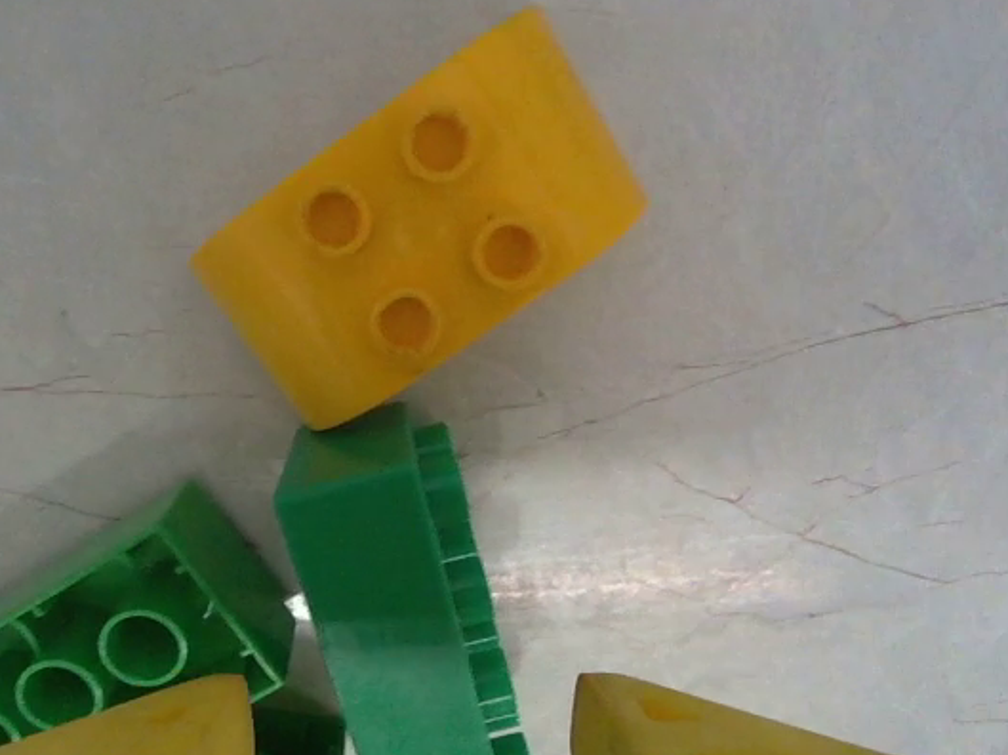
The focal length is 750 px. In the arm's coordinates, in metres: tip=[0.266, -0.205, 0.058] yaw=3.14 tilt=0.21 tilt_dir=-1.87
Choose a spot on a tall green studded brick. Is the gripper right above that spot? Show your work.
Tall green studded brick: pixel (370, 496)
Where the gripper would land: (406, 670)
Gap right in the image ≈ -0.005 m
Gap up in the image ≈ 0.025 m
Image right, in the arm's axes = (cos(yaw), sin(yaw)) = (cos(3.14), sin(3.14)) = (-1.000, 0.002)
Image up, in the arm's axes = (-sin(yaw), cos(yaw)) = (-0.002, -1.000)
Move = gap right * image right + gap up * image up = -0.005 * (-1.000, 0.002) + 0.025 * (-0.002, -1.000) = (0.005, -0.025) m
Target = tip + move = (0.266, -0.205) + (0.005, -0.025) = (0.271, -0.230) m
Length of the move = sqrt(0.005^2 + (-0.025)^2) = 0.025 m
Lined up (within 0.02 m)? 0.025 >= 0.02, so no
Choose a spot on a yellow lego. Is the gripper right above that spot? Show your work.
Yellow lego: pixel (484, 185)
Where the gripper would land: (406, 670)
Gap right in the image ≈ 0.011 m
Gap up in the image ≈ 0.064 m
Image right, in the arm's axes = (cos(yaw), sin(yaw)) = (cos(3.14), sin(3.14)) = (-1.000, 0.002)
Image up, in the arm's axes = (-sin(yaw), cos(yaw)) = (-0.002, -1.000)
Move = gap right * image right + gap up * image up = 0.011 * (-1.000, 0.002) + 0.064 * (-0.002, -1.000) = (-0.011, -0.064) m
Target = tip + move = (0.266, -0.205) + (-0.011, -0.064) = (0.255, -0.269) m
Length of the move = sqrt((-0.011)^2 + (-0.064)^2) = 0.065 m
Lined up (within 0.02 m)? 0.065 >= 0.02, so no
